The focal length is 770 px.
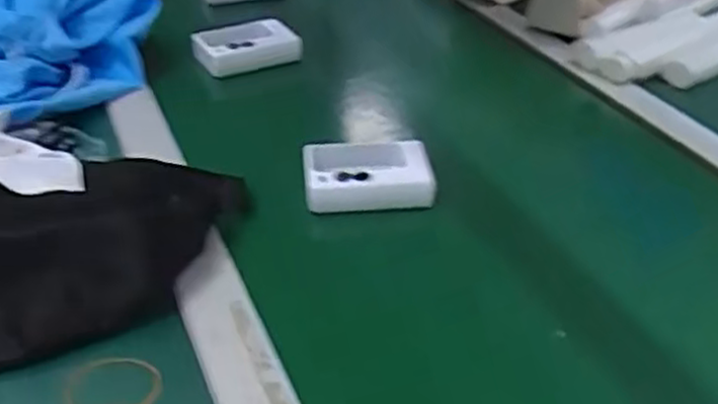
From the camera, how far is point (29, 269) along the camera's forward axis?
1.530ft

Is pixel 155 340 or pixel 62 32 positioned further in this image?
pixel 62 32

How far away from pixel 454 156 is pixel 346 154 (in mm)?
366

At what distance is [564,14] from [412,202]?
1.257ft

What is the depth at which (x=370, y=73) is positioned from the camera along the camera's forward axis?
1.054 meters

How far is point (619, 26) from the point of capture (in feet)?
2.554

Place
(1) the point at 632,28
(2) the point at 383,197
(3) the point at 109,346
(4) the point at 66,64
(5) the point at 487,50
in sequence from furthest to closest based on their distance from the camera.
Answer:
(5) the point at 487,50 > (1) the point at 632,28 > (4) the point at 66,64 > (2) the point at 383,197 > (3) the point at 109,346

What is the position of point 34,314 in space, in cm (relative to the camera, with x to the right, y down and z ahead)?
(-19.1, 6.6, 45.9)

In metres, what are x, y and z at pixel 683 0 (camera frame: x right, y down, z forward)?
(0.358, -0.223, 0.840)

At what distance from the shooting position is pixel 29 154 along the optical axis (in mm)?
512

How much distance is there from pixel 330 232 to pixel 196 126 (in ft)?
1.573

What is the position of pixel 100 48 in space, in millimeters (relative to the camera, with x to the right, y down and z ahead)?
(-249, -149, 741)

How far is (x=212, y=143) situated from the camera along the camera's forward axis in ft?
3.495

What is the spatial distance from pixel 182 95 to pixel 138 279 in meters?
0.468

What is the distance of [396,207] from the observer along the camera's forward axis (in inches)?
23.00

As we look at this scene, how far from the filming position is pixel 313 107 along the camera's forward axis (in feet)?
3.481

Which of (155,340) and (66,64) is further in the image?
(66,64)

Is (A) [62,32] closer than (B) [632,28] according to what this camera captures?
Yes

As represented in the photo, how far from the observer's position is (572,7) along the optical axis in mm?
843

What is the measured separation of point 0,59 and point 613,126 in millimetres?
635

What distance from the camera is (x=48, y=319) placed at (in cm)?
45.9

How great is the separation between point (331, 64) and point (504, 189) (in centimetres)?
29.7

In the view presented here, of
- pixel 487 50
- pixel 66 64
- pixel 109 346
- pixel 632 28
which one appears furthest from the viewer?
pixel 487 50
